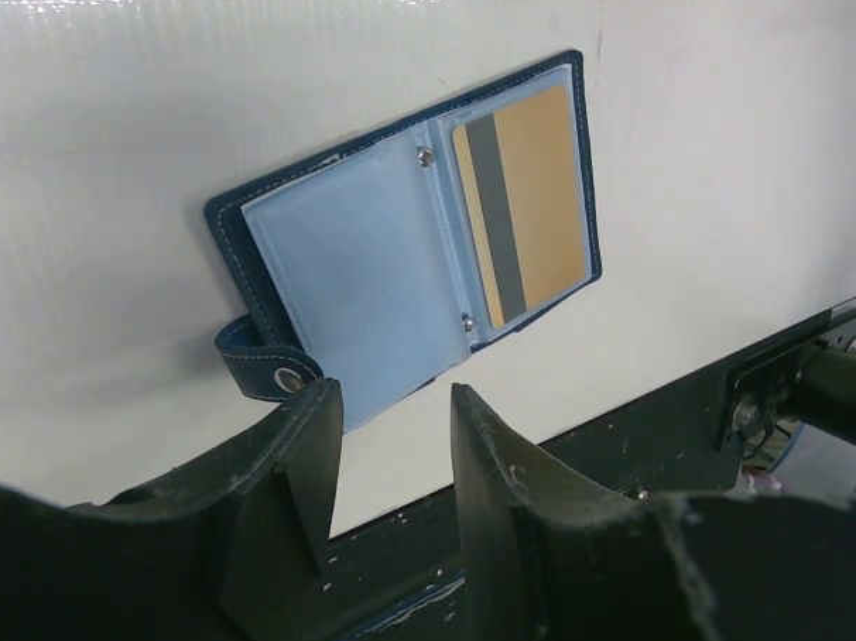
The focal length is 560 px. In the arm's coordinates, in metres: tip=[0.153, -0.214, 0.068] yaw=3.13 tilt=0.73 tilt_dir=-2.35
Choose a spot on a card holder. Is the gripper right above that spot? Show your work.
Card holder: pixel (386, 256)
Going straight down, the gripper lands at: (320, 327)
Offset right in the picture ~ 0.027 m
Offset up in the picture ~ 0.021 m
Picture right, in the arm's axes = (cos(yaw), sin(yaw)) = (cos(3.13), sin(3.13)) = (-1.000, 0.012)
Picture up, in the arm's axes = (-sin(yaw), cos(yaw)) = (-0.012, -1.000)
Move = offset right * picture right + offset up * picture up = 0.027 * (-1.000, 0.012) + 0.021 * (-0.012, -1.000) = (-0.027, -0.021) m
Goal = tip + move = (0.153, -0.214) + (-0.027, -0.021) = (0.126, -0.235) m
Distance to move = sqrt((-0.027)**2 + (-0.021)**2) = 0.034 m
Lined up (within 0.02 m)? 0.034 >= 0.02, so no
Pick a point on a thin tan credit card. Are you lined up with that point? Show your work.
Thin tan credit card: pixel (519, 150)
Going straight down, the gripper lands at: (320, 327)
Offset right in the picture ~ 0.084 m
Offset up in the picture ~ 0.055 m
Picture right, in the arm's axes = (cos(yaw), sin(yaw)) = (cos(3.13), sin(3.13)) = (-1.000, 0.012)
Picture up, in the arm's axes = (-sin(yaw), cos(yaw)) = (-0.012, -1.000)
Move = offset right * picture right + offset up * picture up = 0.084 * (-1.000, 0.012) + 0.055 * (-0.012, -1.000) = (-0.085, -0.054) m
Goal = tip + move = (0.153, -0.214) + (-0.085, -0.054) = (0.068, -0.268) m
Distance to move = sqrt((-0.085)**2 + (-0.054)**2) = 0.101 m
Lined up (within 0.02 m)? 0.101 >= 0.02, so no
